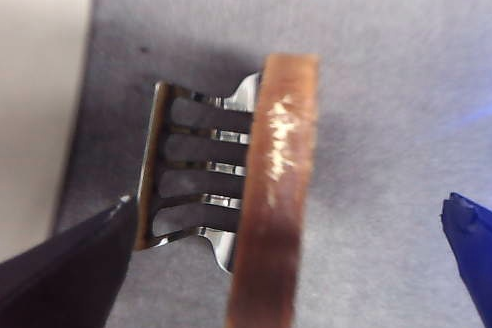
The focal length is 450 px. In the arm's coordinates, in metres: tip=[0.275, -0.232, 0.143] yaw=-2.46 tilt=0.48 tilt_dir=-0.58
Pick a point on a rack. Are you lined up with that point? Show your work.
Rack: at (181, 168)
Where the gripper would land: (293, 210)
Gap right in the picture: about -0.091 m
Gap up in the picture: about 0.012 m
Picture right, in the arm's axes = (cos(yaw), sin(yaw)) = (cos(-2.46), sin(-2.46)) = (-0.777, -0.630)
Picture up, in the arm's axes = (-sin(yaw), cos(yaw)) = (0.630, -0.777)
Move = gap right * picture right + gap up * picture up = -0.091 * (-0.777, -0.630) + 0.012 * (0.630, -0.777) = (0.078, 0.048) m
Target = tip + move = (0.275, -0.232) + (0.078, 0.048) = (0.353, -0.184) m
Length of the move = sqrt(0.078^2 + 0.048^2) = 0.092 m
Lined up (within 0.02 m)? 0.092 >= 0.02, so no
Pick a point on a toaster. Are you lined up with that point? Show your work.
Toaster: at (16, 78)
Where the gripper would land: (293, 210)
Gap right in the picture: about -0.139 m
Gap up in the picture: about 0.055 m
Picture right, in the arm's axes = (cos(yaw), sin(yaw)) = (cos(-2.46), sin(-2.46)) = (-0.777, -0.630)
Picture up, in the arm's axes = (-sin(yaw), cos(yaw)) = (0.630, -0.777)
Move = gap right * picture right + gap up * picture up = -0.139 * (-0.777, -0.630) + 0.055 * (0.630, -0.777) = (0.143, 0.045) m
Target = tip + move = (0.275, -0.232) + (0.143, 0.045) = (0.418, -0.187) m
Length of the move = sqrt(0.143^2 + 0.045^2) = 0.150 m
Lined up (within 0.02 m)? 0.150 >= 0.02, so no
